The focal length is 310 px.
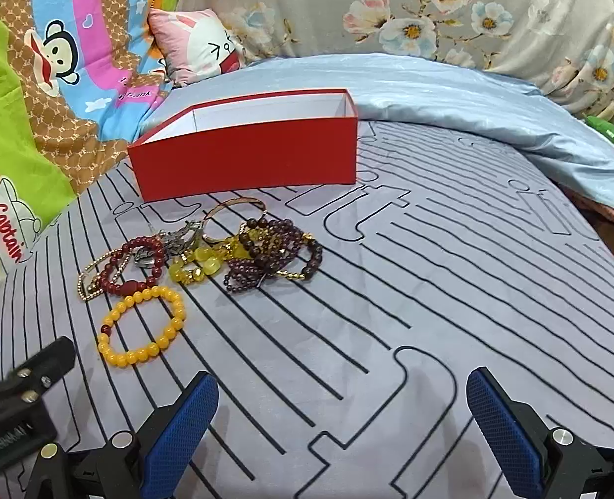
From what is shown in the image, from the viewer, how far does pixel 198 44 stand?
33.69 inches

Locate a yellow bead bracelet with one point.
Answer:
(176, 319)

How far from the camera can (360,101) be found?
0.456m

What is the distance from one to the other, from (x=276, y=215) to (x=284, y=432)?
17.5 cm

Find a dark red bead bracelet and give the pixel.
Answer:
(131, 284)

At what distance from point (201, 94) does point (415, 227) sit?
0.645 m

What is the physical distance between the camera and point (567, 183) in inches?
15.66

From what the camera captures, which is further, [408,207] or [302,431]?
[408,207]

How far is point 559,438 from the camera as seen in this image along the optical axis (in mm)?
48

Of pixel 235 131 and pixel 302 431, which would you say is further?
pixel 235 131

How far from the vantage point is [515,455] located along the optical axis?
5.5 centimetres

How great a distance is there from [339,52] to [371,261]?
119.4 cm

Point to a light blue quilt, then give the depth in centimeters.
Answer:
[441, 94], 56.9 centimeters

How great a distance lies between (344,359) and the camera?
14.7 centimetres

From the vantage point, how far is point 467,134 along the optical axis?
0.434 m

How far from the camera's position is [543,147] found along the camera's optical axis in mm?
403

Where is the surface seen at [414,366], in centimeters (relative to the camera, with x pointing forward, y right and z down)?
(13.9, 5.3, 5.8)

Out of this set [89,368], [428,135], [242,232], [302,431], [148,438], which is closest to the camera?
[148,438]

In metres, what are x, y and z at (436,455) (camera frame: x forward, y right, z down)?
(0.101, 0.054, 0.087)

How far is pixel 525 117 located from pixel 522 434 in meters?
0.704
